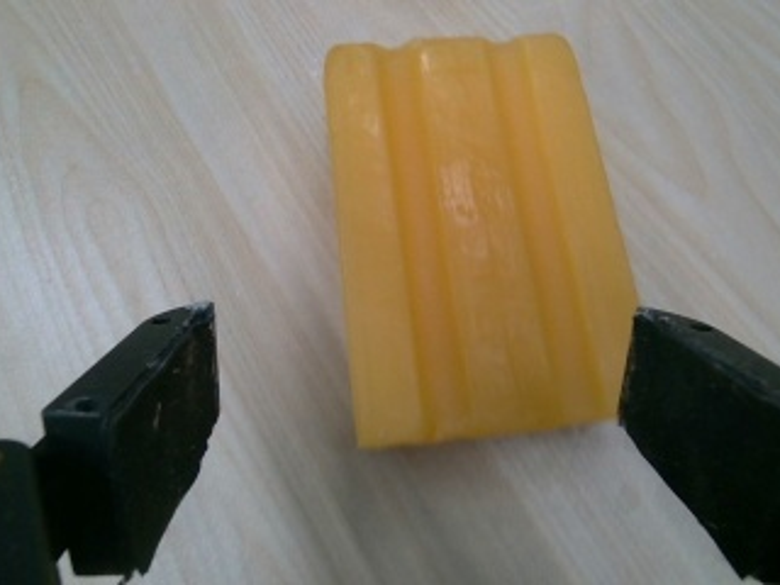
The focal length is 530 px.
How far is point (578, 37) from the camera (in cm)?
18.4
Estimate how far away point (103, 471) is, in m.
0.062
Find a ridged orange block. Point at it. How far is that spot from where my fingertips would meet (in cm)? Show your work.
Where the fingertips would meet: at (409, 323), depth ≈ 11.2 cm
Ridged orange block: at (488, 281), depth ≈ 12.9 cm
Forward = object depth − fingertip depth = 12.9 − 11.2 = 1.7 cm
Right of the fingertips ≈ 2.1 cm
Down from the fingertips ≈ -0.9 cm
Total distance = √(forward² + right² + down²) = √(1.7² + 2.1² + (-0.9)²) = 2.8 cm
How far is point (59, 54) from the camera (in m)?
0.178
